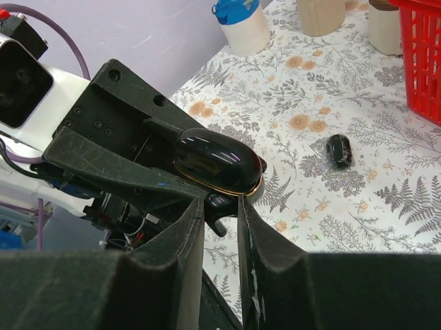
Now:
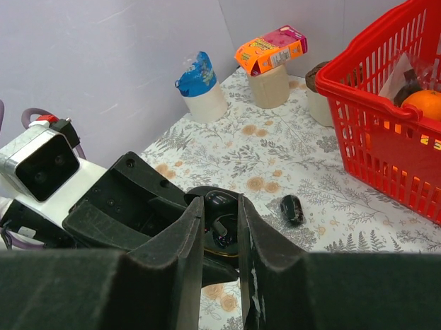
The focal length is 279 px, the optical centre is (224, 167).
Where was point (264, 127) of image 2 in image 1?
[312, 58]
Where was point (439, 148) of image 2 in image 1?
out of view
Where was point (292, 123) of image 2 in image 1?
[346, 52]
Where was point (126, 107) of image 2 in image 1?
[160, 40]
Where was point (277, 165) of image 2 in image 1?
[324, 102]
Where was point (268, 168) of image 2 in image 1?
[314, 105]
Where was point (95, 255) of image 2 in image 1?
on the gripper
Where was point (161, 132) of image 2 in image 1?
[197, 67]
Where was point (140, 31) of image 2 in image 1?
out of view
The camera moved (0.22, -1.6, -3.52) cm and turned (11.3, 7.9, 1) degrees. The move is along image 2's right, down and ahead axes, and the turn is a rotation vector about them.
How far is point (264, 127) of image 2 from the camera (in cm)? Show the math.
Match in image 1: (312, 58)
Lens distortion: small
Corrected for the turn = (312, 58) rotated by (-11.3, -7.9, -1) degrees = (266, 119)
Shift in y = 119 - 127 = -8 px, too small to triangulate
Depth by eye ≈ 73.7 cm
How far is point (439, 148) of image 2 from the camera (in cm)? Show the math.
Match in image 1: out of view, so can't triangulate
Depth by eye ≈ 33.9 cm
